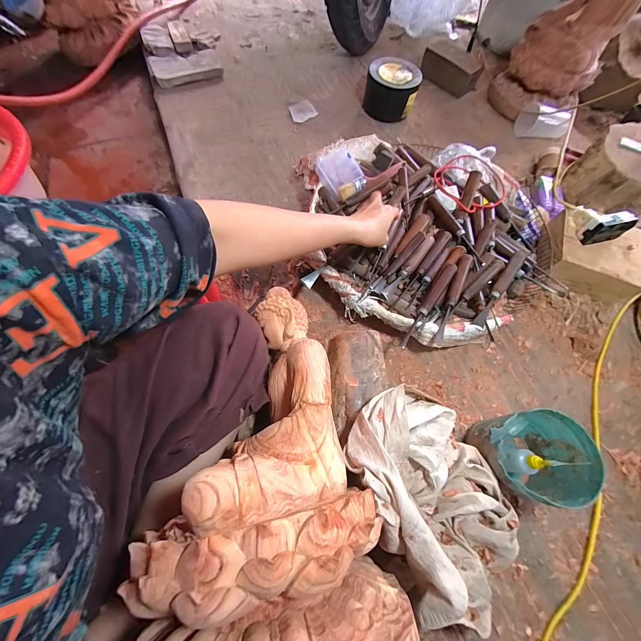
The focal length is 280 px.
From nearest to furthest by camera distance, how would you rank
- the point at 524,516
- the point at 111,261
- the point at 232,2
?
1. the point at 111,261
2. the point at 524,516
3. the point at 232,2

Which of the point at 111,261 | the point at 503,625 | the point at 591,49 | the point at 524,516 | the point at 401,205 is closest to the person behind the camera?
the point at 111,261

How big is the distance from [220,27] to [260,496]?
1520 mm

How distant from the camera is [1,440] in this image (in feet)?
0.531

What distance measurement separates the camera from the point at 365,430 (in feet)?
1.127

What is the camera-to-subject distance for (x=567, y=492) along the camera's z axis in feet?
1.184

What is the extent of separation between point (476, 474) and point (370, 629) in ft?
0.736

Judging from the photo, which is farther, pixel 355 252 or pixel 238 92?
pixel 238 92

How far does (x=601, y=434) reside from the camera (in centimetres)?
47.8

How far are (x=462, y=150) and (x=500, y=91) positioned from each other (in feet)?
1.432

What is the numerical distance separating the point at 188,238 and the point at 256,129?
2.334 feet

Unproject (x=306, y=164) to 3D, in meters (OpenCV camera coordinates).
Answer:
(-0.030, -0.342, 0.619)

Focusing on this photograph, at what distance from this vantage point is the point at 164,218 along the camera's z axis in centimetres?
22.9

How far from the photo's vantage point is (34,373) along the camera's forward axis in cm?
18.5

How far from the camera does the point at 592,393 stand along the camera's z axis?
1.655 ft

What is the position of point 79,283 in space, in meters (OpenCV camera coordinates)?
(-0.149, -0.023, 0.176)

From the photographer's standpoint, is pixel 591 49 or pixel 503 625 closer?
pixel 503 625

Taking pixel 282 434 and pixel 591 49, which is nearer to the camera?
pixel 282 434

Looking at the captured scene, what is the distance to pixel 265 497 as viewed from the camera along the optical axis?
0.740ft

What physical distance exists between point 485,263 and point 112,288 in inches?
22.06

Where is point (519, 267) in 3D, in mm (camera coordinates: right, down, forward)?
(371, -99, 528)

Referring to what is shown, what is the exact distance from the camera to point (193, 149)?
0.756m

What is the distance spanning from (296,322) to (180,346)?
14.5cm
